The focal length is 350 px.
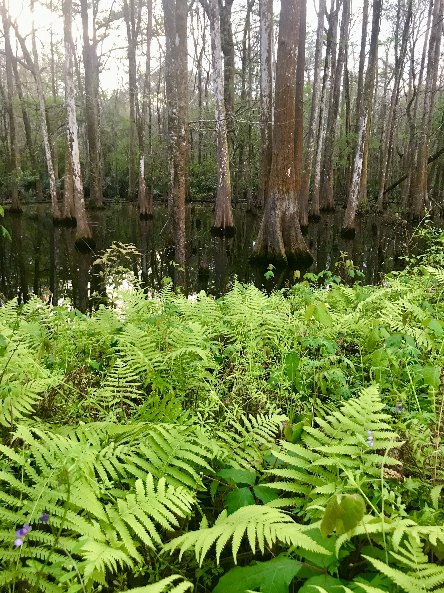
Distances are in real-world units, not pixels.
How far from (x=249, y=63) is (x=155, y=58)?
10.4 m

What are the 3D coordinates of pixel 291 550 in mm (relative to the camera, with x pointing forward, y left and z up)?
(1014, -203, -743)

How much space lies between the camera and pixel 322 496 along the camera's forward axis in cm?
120

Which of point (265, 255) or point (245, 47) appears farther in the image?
point (245, 47)

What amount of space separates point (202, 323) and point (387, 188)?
932 inches

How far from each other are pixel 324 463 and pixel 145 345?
4.72 feet

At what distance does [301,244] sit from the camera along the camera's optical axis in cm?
1036

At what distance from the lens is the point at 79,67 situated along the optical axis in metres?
24.8

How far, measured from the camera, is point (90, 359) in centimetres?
251

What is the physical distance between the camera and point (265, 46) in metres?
12.8

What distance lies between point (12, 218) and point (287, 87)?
16748 millimetres

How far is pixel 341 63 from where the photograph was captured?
19.5m

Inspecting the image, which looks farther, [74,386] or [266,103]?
[266,103]

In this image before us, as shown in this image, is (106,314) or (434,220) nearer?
(106,314)

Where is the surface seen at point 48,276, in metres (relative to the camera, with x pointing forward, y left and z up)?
(9.03, 4.54, 0.52)

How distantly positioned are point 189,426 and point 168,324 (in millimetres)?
1157

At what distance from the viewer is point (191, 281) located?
836 centimetres

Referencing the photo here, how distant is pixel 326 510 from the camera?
2.77 ft

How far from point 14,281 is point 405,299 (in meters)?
8.64

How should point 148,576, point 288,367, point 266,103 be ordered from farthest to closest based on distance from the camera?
point 266,103 > point 288,367 > point 148,576

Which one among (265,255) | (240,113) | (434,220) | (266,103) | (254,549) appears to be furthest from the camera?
(434,220)

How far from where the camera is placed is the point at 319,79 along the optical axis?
722 inches

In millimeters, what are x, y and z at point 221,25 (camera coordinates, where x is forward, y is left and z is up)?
(18156, 37, 14227)
